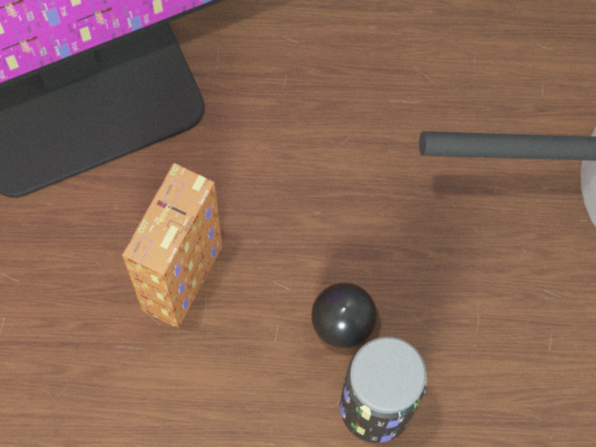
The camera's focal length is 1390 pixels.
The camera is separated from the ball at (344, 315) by 124 cm.
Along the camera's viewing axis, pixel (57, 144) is 134 cm out.
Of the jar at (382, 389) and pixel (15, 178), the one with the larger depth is pixel (15, 178).
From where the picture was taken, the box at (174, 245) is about 113 cm away.
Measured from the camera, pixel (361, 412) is 115 cm away.
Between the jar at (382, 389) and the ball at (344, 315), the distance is 13 cm.
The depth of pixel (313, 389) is 128 cm.
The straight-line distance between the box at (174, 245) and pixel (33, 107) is 30 cm.
